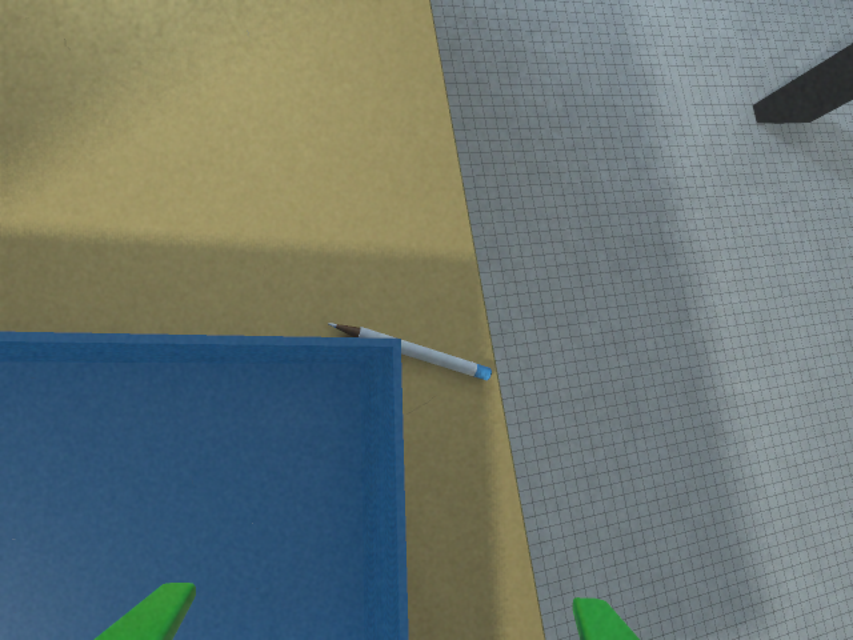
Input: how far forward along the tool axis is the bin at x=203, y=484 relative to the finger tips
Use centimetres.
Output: 22.2 cm
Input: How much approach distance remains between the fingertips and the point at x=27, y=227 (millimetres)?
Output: 255 mm
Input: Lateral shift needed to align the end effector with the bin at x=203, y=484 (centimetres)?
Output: left 12.3 cm
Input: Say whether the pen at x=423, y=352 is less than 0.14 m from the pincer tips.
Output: no
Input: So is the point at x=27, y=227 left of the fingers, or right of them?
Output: left
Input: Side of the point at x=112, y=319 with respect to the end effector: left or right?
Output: left
